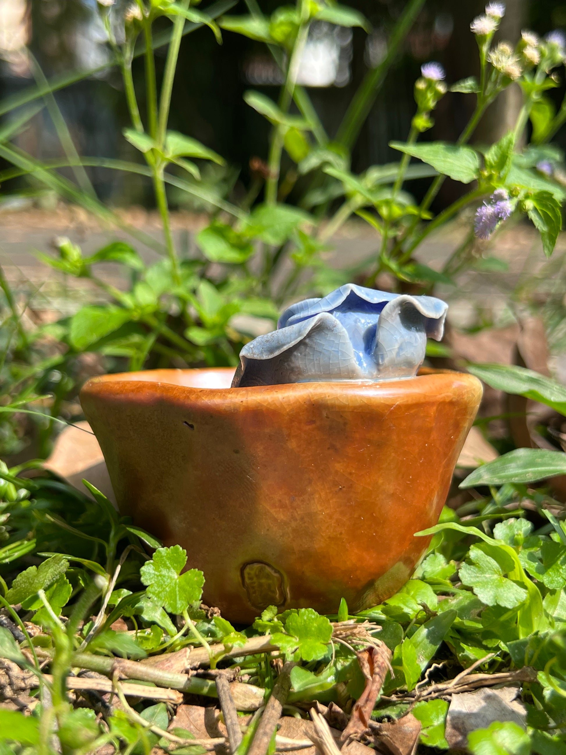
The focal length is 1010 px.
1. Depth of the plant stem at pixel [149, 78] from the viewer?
about 11.4in
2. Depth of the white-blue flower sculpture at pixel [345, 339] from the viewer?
about 8.7in
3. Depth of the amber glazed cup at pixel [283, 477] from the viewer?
about 8.4in
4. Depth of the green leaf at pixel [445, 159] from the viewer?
about 10.1in
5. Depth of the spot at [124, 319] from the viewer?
about 12.4in
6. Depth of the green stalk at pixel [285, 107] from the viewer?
about 14.2in
